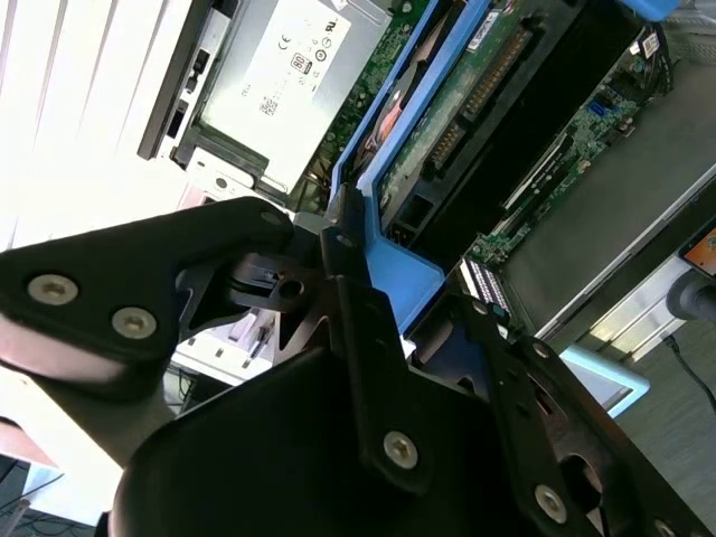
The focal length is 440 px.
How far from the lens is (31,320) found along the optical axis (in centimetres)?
6.1

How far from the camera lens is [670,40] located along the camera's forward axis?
1.251 feet

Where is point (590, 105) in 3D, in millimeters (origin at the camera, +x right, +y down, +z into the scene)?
(221, -152, 416)

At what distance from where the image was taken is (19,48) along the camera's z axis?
411 mm

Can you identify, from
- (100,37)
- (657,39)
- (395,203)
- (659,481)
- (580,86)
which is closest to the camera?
(659,481)

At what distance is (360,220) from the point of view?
14.1 cm

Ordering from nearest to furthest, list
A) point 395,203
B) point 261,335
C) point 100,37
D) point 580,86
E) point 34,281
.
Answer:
point 34,281
point 580,86
point 395,203
point 100,37
point 261,335

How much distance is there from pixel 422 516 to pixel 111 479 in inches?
1.74

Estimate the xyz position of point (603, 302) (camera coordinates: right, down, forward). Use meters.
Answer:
(0.193, 0.029, 0.344)

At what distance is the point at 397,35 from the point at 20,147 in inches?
15.91

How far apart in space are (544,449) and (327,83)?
254 millimetres

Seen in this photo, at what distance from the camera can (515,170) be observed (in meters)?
0.125

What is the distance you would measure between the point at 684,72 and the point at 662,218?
17.5 centimetres

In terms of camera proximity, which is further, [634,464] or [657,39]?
[657,39]

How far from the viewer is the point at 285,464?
0.062 meters

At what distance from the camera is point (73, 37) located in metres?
0.406

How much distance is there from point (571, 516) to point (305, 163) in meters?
0.271

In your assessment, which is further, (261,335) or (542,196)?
(261,335)

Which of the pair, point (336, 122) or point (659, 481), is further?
point (336, 122)

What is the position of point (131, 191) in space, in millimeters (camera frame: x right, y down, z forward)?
(-248, -81, 485)

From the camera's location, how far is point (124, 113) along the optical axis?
1.447 ft

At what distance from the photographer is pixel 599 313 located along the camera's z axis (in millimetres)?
349

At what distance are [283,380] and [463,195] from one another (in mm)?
81
